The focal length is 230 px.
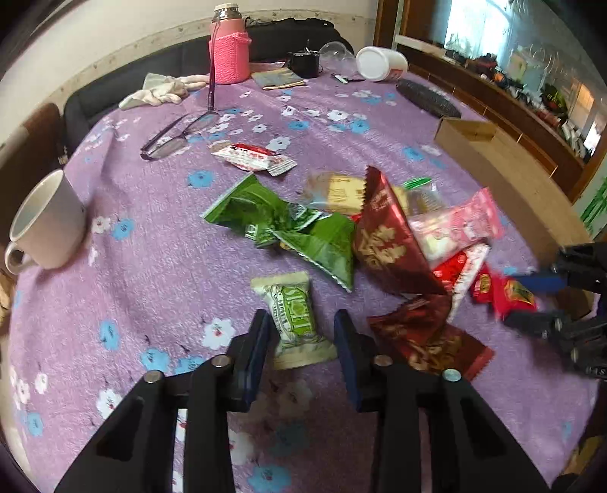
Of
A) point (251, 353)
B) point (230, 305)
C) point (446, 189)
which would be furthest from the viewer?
point (446, 189)

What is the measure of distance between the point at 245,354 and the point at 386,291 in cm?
9.4

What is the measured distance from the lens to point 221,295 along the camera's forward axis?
0.443 feet

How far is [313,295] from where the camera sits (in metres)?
0.138

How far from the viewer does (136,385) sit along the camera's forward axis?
57 mm

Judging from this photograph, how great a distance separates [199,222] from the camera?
0.167 metres

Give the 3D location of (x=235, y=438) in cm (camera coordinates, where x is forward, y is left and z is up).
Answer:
(9.1, 3.5, -9.6)

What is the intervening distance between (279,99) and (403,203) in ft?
0.801

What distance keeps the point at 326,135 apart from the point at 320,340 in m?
0.206

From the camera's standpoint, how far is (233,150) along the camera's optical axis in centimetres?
19.0

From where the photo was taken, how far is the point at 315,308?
0.134 metres

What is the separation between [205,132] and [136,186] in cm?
11.0

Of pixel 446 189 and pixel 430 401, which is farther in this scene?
pixel 446 189

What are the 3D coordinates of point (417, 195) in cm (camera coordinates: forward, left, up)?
(17.2, -9.6, 4.9)

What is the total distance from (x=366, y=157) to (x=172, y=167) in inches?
7.86

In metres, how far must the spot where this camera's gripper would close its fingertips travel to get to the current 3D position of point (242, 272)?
0.046

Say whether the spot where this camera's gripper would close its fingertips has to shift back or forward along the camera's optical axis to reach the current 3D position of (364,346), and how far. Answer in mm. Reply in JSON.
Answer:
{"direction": "back", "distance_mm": 44}

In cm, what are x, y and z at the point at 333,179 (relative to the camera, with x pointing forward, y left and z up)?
(18.3, -2.6, 6.2)

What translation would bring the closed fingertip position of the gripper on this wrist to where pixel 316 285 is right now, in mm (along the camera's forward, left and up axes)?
(11, -10, 16)

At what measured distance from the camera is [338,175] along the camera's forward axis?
0.186 metres

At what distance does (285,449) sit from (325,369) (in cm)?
5.1

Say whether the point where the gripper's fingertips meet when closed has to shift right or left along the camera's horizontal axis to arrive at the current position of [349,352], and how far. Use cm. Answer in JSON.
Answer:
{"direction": "right", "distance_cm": 1.9}

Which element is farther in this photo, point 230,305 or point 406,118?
point 406,118

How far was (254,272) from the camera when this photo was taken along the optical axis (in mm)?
145

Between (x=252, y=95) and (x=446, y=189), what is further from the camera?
(x=252, y=95)

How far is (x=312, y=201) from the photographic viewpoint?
0.571 feet

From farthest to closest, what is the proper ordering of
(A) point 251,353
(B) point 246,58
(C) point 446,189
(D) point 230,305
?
(B) point 246,58, (C) point 446,189, (D) point 230,305, (A) point 251,353
